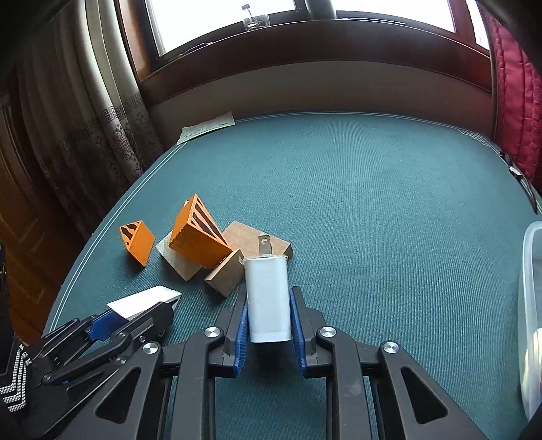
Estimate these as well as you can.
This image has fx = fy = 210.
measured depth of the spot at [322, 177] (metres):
0.226
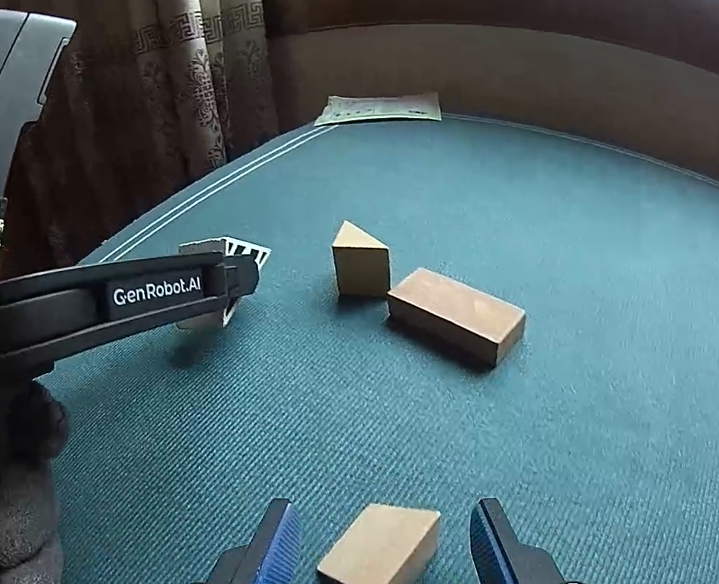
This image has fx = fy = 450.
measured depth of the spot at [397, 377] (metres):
0.185
